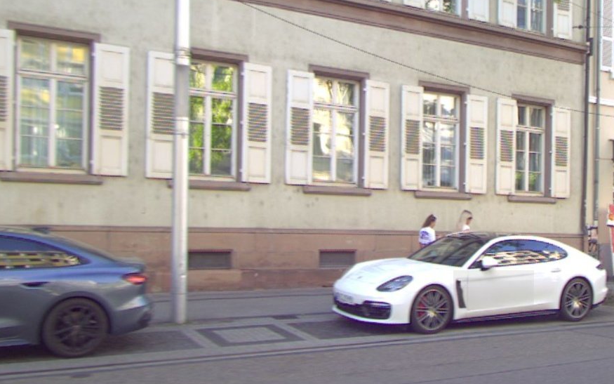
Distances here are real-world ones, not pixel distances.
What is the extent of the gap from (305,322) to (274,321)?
45cm

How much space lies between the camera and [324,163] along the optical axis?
51.4 feet

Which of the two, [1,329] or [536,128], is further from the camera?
[536,128]

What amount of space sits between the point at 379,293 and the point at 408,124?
7.06 metres

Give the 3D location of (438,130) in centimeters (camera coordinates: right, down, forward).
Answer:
(335, -150, 1740)

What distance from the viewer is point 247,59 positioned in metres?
14.5

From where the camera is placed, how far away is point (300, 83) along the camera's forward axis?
15018 mm

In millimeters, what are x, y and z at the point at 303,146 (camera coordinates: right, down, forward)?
(-54, -943, 14987)

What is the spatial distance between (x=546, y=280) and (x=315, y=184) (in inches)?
224

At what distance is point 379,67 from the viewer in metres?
15.9

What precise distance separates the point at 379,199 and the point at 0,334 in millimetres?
9502

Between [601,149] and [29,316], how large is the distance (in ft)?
52.4

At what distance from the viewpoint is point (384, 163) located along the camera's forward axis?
52.2 ft

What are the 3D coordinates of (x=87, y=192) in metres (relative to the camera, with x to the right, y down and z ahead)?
(-4.01, 0.03, 13.20)

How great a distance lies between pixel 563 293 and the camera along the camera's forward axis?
36.9 feet

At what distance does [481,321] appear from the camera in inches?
414

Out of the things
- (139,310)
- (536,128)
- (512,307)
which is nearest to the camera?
(139,310)

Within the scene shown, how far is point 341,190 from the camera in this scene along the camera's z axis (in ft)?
50.7

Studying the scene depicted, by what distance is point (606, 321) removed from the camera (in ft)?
34.7

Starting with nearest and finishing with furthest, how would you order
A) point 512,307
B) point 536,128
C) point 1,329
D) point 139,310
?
1. point 1,329
2. point 139,310
3. point 512,307
4. point 536,128

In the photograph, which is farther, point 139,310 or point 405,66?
point 405,66

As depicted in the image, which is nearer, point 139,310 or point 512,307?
point 139,310

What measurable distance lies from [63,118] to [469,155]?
9.17 metres
